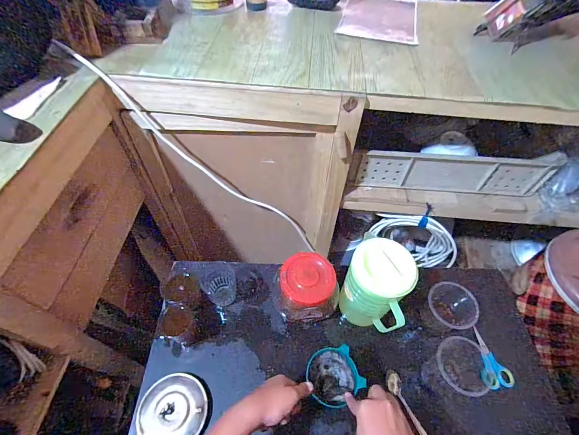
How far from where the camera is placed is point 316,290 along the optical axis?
570 mm

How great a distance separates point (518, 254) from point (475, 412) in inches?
30.02

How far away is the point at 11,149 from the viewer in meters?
0.50

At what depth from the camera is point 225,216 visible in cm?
106.6

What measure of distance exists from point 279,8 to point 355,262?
82.7cm

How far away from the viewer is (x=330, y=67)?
70.5 cm

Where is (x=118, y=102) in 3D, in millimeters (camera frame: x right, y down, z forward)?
(-407, -275, 722)

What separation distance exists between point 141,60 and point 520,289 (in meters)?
1.11

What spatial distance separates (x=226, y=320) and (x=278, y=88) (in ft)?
1.71

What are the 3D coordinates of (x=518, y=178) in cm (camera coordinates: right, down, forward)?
(67.2, -11.5, 88.7)

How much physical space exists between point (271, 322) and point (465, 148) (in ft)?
2.37

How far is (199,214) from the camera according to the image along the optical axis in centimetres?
105.2

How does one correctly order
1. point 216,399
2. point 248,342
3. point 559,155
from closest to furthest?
point 216,399, point 248,342, point 559,155

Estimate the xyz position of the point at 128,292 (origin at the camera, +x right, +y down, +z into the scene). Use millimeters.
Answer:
(-459, 215, 865)

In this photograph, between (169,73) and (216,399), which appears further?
(169,73)

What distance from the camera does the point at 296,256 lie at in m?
0.59

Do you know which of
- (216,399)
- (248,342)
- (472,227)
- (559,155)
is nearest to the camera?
(216,399)

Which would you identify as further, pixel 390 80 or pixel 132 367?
pixel 132 367

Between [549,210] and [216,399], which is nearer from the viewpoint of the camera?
[216,399]

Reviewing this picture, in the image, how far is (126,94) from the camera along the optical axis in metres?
0.68

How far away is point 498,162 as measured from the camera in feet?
2.78

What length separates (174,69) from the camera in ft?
2.21

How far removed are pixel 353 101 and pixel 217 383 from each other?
2.117 ft
